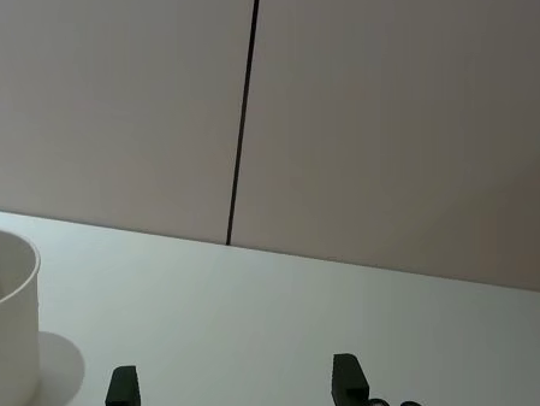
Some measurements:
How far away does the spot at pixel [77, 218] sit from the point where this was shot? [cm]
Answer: 51.8 centimetres
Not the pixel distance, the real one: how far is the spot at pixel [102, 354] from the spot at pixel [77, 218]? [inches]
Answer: 7.9 inches
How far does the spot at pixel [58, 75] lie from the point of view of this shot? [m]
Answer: 0.436 metres
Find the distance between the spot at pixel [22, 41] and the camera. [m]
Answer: 0.422 metres
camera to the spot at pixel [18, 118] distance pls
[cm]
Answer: 46.0 centimetres
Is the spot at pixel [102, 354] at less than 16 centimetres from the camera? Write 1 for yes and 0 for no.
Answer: 0
